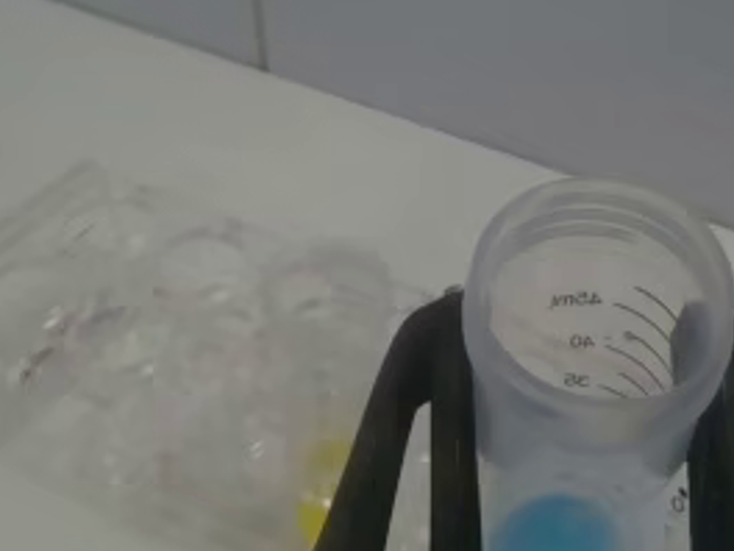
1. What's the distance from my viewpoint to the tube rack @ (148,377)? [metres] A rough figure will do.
Its depth is about 0.34 m.
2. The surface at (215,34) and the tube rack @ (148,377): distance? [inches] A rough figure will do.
I get 10 in.
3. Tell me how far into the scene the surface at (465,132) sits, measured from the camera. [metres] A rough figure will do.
The camera is 0.47 m from the surface at (465,132).
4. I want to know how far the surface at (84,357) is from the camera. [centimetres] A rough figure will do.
Close to 36 cm.
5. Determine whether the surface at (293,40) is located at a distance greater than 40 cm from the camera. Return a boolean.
true
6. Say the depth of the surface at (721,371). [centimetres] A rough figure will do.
Around 10 cm.
